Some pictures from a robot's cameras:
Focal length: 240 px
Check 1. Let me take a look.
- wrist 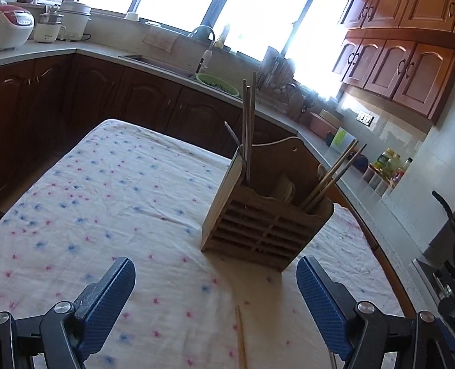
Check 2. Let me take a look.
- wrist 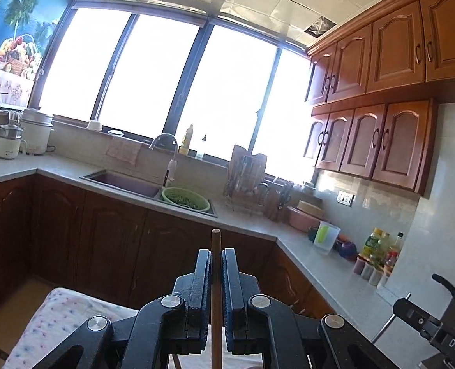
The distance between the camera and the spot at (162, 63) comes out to 1789 millimetres.
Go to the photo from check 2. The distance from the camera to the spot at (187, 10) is 1684 millimetres.
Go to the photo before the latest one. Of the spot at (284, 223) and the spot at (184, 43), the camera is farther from the spot at (184, 43).
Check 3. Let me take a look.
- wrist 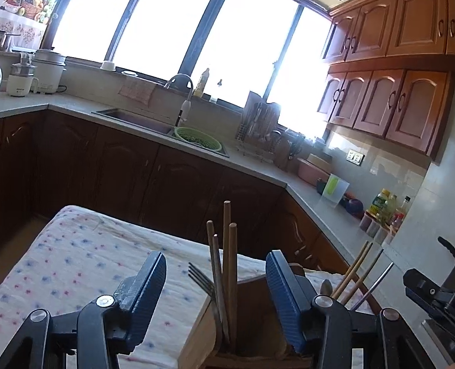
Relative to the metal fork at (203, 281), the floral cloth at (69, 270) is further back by 101 millimetres.
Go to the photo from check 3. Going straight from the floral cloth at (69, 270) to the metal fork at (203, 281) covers 251 millimetres.
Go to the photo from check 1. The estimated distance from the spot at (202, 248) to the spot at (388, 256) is 549 millimetres.
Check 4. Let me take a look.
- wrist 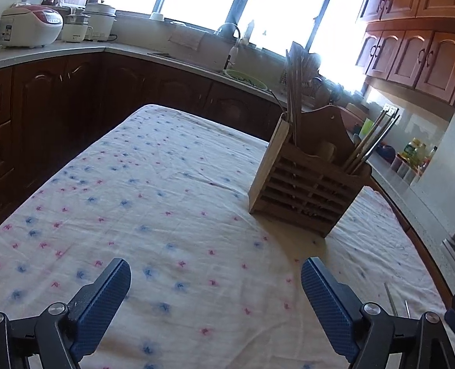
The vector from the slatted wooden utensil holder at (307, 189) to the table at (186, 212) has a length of 169 millimetres.
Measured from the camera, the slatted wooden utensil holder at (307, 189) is 326 millimetres away.
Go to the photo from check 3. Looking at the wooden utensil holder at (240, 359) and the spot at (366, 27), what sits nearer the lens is the wooden utensil holder at (240, 359).
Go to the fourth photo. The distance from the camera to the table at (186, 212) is 294 millimetres.
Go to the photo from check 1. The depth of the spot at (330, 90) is 1940 millimetres.
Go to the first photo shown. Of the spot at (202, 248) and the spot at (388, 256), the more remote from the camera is the spot at (388, 256).
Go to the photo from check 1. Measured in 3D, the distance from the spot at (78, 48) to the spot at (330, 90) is 2017 millimetres.
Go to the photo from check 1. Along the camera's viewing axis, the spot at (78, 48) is 1067 millimetres out.
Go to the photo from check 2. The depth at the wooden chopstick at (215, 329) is 106 millimetres.
